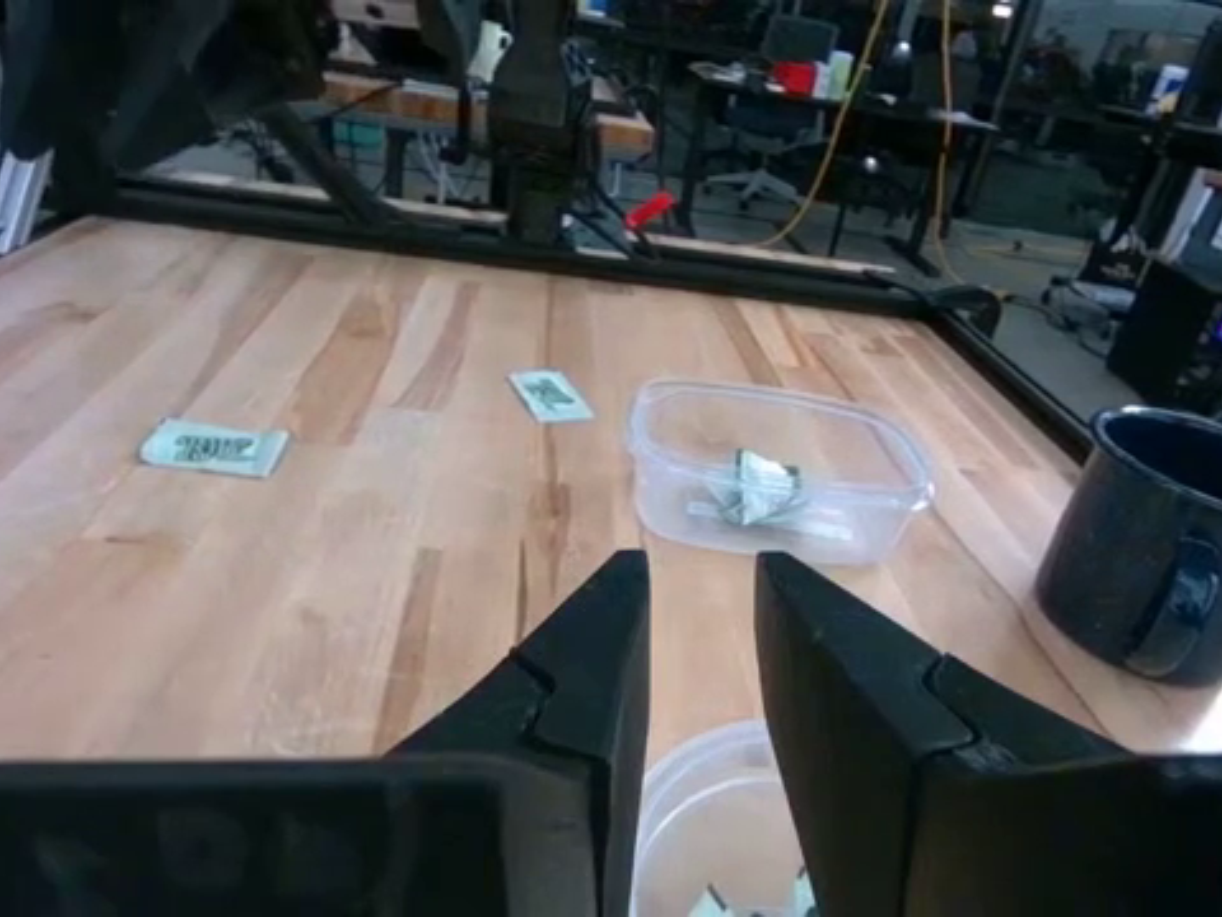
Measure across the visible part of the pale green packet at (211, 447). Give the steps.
Real size ~ 6.3 cm
Endpoints: (147, 440), (281, 455)
Size in pixels = sqrt((281 - 147)**2 + (455 - 440)**2) = 135 px
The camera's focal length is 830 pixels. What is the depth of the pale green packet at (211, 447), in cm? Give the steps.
Distance = focal length * real size / size in pixels = 830 * 6.3 / 135 = 38.7 cm
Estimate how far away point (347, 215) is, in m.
0.702
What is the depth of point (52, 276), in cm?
54.7
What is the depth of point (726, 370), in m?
0.591
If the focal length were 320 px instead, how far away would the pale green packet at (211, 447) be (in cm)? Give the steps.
Distance = focal length * real size / size in pixels = 320 * 6.3 / 135 = 14.9 cm
